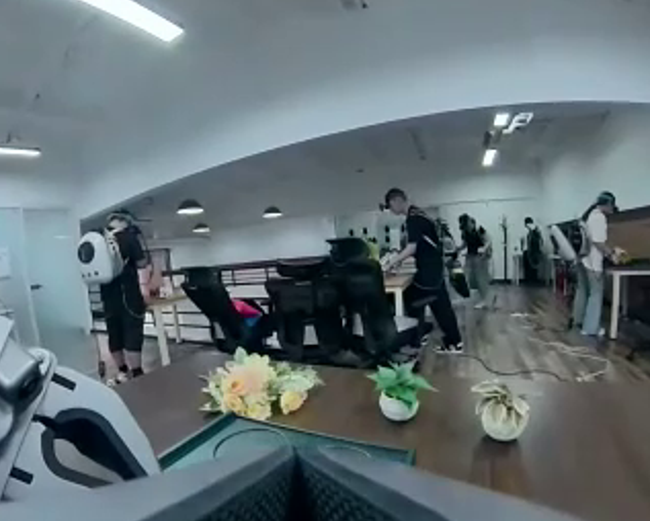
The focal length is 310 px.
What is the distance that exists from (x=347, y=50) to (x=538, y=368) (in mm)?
3230

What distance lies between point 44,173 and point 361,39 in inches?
201.98

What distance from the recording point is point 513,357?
2.435m

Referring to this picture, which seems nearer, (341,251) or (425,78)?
(341,251)

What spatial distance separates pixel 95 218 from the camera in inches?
175.51

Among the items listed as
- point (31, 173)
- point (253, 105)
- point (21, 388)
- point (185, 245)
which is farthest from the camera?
point (185, 245)

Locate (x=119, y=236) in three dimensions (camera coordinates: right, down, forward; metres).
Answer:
(-1.681, -0.231, 2.258)

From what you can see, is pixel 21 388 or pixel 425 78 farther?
pixel 425 78

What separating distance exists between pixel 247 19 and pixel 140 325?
3.257 meters

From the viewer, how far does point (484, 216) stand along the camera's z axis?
200.74 inches

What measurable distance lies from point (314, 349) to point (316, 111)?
7.123 feet

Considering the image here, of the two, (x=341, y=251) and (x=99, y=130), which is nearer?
(x=341, y=251)

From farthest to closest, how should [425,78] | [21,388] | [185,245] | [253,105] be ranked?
[185,245], [253,105], [425,78], [21,388]

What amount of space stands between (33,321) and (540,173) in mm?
8605

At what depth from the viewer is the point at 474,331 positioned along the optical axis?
3.359 metres

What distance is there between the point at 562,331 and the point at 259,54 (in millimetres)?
4466

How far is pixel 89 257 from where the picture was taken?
6.893 feet

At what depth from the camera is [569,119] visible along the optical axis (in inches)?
141.94

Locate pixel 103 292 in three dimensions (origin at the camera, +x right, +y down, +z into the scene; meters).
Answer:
(-1.922, 0.236, 2.305)

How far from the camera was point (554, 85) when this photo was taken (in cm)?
202.2

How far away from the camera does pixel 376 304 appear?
1.936m

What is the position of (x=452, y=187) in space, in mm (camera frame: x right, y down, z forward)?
(2225, -1302, 5267)

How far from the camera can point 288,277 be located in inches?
77.43
